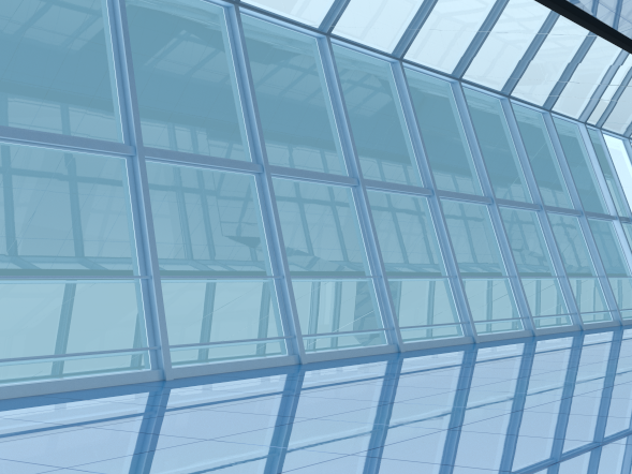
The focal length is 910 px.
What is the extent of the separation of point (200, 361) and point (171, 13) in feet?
64.1

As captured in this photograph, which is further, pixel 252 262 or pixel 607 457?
pixel 252 262

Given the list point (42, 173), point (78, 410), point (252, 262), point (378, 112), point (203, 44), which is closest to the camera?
point (78, 410)

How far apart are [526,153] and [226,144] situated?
33.6m

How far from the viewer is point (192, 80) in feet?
171

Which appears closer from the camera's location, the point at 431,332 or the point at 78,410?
the point at 78,410

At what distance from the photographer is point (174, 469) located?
16.1 ft

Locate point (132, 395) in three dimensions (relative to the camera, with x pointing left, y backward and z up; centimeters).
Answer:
(147, -821, -121)

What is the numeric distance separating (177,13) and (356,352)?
44781 millimetres

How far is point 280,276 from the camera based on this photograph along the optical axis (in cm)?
1120

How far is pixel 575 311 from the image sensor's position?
17333 millimetres

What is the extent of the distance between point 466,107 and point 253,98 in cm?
602

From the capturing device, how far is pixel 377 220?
42.7 meters

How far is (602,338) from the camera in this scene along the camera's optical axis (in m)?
14.7

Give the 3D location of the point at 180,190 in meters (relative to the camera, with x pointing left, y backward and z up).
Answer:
(7.33, -51.60, 2.66)

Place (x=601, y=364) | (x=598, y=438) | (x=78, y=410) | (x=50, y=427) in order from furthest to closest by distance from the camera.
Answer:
(x=601, y=364) > (x=78, y=410) > (x=50, y=427) > (x=598, y=438)

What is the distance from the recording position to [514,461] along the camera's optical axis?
189 inches

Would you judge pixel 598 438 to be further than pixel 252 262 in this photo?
No

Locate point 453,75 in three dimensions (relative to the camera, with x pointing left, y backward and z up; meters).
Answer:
(-2.45, -16.13, 2.83)

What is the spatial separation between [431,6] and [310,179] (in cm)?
321

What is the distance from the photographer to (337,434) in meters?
5.81

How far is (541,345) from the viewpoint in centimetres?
1322

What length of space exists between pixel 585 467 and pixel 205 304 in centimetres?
4585
